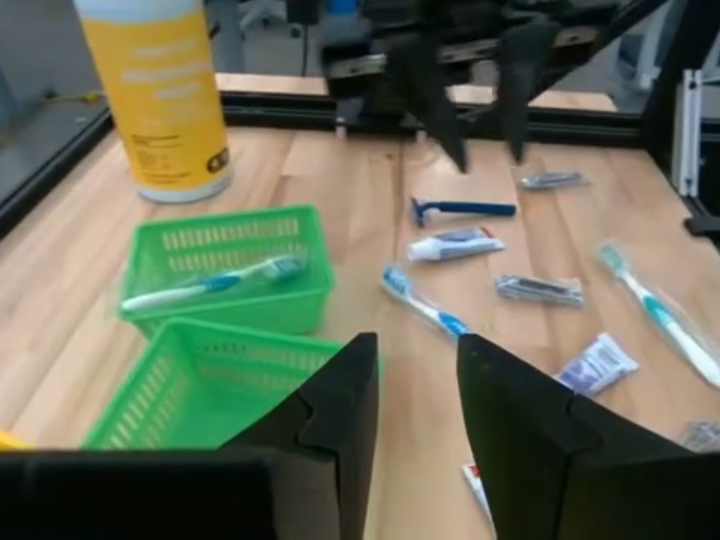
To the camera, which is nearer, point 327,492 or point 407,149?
point 327,492

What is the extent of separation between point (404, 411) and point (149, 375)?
17.3cm

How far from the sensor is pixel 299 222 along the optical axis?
39.8 centimetres

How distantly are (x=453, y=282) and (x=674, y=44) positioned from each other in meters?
0.42

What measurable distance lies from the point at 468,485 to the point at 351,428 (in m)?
0.27

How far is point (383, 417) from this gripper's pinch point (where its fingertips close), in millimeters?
249

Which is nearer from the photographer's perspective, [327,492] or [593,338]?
[327,492]

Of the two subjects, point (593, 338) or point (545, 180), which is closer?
point (593, 338)

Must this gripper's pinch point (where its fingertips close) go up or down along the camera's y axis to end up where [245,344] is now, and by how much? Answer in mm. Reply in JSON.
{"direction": "down", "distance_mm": 30}

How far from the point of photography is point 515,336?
1.306 ft

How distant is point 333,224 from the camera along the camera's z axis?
0.51 meters

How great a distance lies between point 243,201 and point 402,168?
0.19 meters

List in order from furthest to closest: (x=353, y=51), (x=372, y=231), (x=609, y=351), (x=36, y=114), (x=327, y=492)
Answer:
(x=36, y=114), (x=372, y=231), (x=609, y=351), (x=353, y=51), (x=327, y=492)

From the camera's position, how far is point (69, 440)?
330 millimetres

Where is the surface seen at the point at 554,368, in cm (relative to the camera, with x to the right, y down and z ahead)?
(15.3, 7.7, 37.5)

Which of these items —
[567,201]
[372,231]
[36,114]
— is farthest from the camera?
[36,114]

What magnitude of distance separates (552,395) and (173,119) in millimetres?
482

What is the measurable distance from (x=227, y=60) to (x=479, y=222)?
236.8 centimetres

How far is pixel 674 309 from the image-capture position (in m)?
0.42

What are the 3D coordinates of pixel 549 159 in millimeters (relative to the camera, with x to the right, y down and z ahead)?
(242, -141, 611)

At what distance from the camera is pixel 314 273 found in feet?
1.30

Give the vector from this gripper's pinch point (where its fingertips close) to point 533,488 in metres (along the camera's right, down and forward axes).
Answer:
(0.010, 0.010, -0.043)

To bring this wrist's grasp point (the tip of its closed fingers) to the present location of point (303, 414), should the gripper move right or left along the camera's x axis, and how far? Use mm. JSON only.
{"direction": "left", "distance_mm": 22}

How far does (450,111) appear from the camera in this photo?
0.28 m

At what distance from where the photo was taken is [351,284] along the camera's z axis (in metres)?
0.44

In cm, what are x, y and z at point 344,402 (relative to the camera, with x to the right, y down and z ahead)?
(-0.2, 2.0, 7.3)

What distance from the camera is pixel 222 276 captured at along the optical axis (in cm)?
38.4
